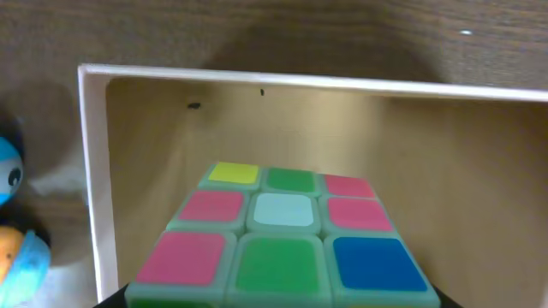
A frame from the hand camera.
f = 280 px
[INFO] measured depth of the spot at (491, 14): 18 cm
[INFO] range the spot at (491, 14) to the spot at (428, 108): 7 cm
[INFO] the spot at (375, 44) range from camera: 18 cm
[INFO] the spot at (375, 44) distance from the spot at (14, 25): 24 cm
